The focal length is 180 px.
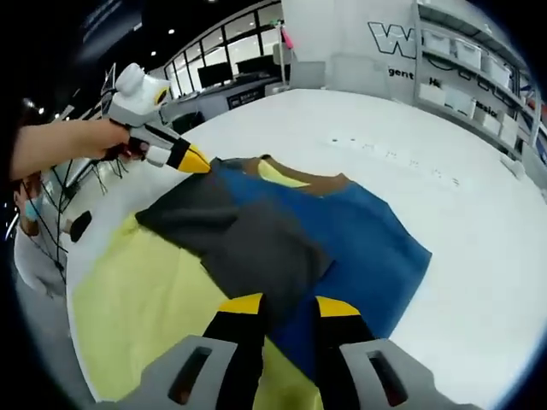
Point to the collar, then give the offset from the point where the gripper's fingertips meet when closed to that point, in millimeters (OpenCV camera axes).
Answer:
(304, 178), offset (14, -97, 87)

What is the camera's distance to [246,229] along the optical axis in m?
0.166

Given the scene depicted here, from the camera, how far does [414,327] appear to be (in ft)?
0.292

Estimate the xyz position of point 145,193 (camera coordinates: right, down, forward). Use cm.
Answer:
(-26.0, -3.8, 26.8)

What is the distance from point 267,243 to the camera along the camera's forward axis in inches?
6.07

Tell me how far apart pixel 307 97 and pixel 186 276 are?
0.710 meters

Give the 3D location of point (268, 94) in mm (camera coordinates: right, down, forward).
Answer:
(-176, -1442, 1837)

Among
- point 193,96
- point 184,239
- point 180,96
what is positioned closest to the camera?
point 184,239

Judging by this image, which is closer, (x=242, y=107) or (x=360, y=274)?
(x=360, y=274)

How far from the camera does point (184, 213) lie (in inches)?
7.23

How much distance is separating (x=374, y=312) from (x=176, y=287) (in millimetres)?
167

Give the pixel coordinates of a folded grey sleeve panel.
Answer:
(255, 243)

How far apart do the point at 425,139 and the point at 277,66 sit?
7.977 feet

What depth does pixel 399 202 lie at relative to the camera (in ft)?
0.582

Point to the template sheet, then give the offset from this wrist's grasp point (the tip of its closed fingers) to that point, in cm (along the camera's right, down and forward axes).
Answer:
(144, 308), offset (-14.7, 3.8, -0.9)

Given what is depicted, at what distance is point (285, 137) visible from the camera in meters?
0.324

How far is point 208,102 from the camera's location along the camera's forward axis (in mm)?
1760

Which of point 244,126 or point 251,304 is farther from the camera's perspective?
point 244,126

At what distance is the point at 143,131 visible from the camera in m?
0.157

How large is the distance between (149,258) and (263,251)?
0.139 meters
